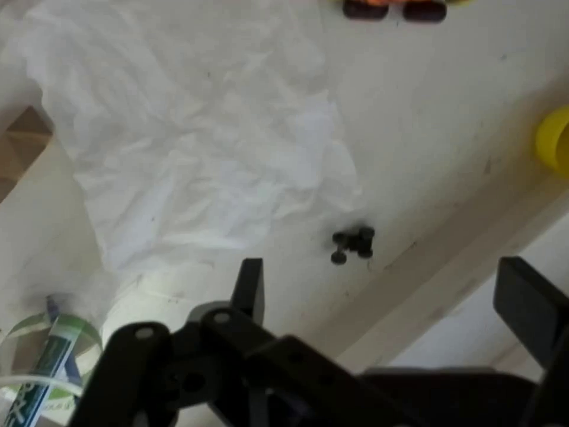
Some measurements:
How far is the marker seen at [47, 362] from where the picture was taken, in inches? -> 12.4 inches
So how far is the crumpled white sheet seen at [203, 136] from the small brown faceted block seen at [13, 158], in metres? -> 0.116 metres
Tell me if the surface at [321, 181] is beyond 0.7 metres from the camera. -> No
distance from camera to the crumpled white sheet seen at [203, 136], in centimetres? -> 31.1 centimetres
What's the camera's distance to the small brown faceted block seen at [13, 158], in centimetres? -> 27.2 centimetres
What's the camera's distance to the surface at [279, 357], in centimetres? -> 9.2 centimetres
